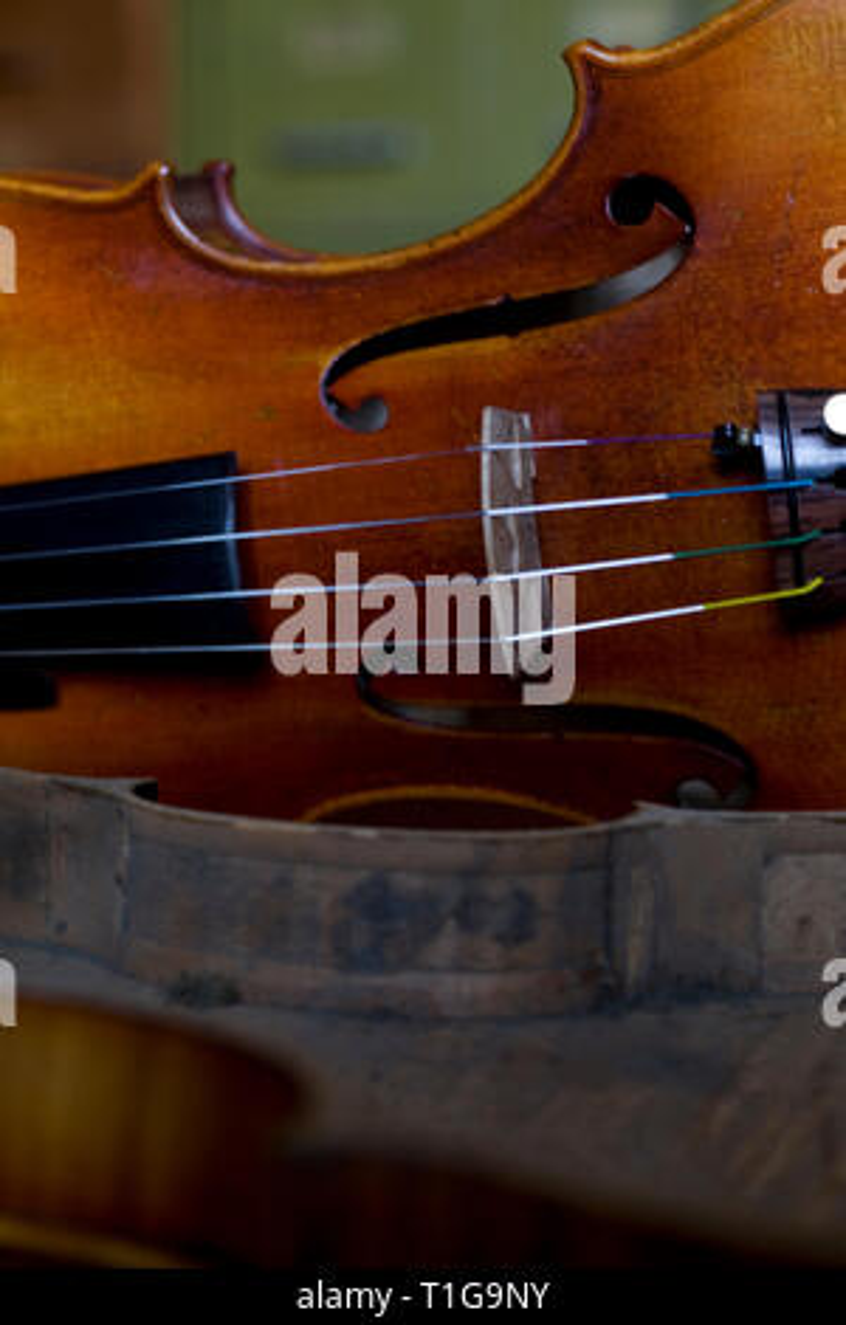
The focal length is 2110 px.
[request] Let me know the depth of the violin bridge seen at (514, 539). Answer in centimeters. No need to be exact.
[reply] 32 cm
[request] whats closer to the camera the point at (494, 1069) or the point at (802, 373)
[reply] The point at (494, 1069)
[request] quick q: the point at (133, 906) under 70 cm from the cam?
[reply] Yes
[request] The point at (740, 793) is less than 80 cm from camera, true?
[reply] Yes
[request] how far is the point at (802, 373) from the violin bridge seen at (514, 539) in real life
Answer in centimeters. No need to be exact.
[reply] 5 cm
